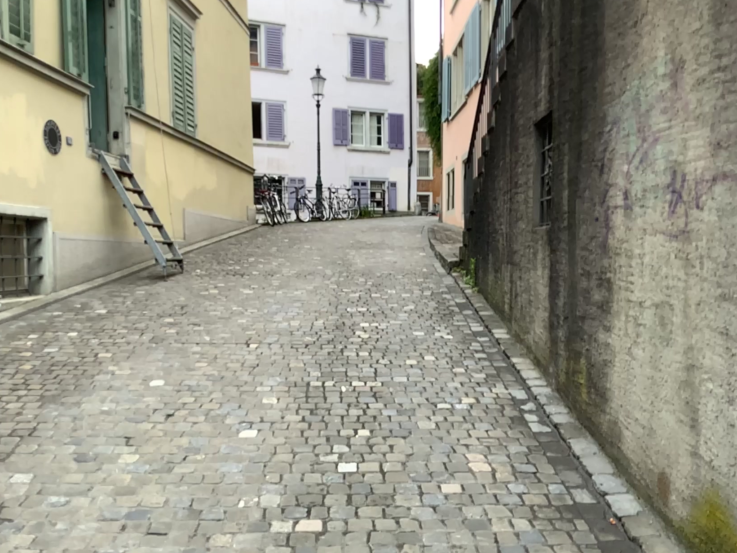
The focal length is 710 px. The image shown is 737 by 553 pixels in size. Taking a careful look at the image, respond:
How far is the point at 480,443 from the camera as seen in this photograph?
376 centimetres

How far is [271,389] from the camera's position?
15.0 ft

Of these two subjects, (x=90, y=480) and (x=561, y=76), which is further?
(x=561, y=76)

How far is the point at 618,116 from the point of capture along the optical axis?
3.30 meters

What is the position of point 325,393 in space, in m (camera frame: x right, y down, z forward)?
(-0.27, 0.74, 4.52)

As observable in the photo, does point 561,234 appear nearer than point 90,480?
No

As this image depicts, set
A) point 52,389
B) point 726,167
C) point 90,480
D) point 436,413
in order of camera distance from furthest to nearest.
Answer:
point 52,389, point 436,413, point 90,480, point 726,167

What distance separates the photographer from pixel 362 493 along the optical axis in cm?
316

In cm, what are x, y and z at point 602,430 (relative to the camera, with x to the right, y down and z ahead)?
(116, 77, 351)

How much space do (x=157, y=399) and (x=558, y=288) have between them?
8.38 feet

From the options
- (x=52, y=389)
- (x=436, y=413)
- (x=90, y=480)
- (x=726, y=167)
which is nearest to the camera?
(x=726, y=167)

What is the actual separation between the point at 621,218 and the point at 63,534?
2.71 metres

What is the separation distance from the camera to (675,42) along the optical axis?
2679 mm

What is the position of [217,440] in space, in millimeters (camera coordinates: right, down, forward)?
(-792, 860, 3724)

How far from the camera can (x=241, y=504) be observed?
3.04m

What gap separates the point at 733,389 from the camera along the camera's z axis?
7.43 feet

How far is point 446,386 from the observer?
4684 millimetres

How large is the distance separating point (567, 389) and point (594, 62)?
5.97 feet

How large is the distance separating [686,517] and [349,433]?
5.87ft

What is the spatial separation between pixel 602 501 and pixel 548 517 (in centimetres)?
28

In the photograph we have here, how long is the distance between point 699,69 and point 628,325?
117 centimetres

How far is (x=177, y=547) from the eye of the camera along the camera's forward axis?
2681mm

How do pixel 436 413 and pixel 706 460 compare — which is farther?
pixel 436 413
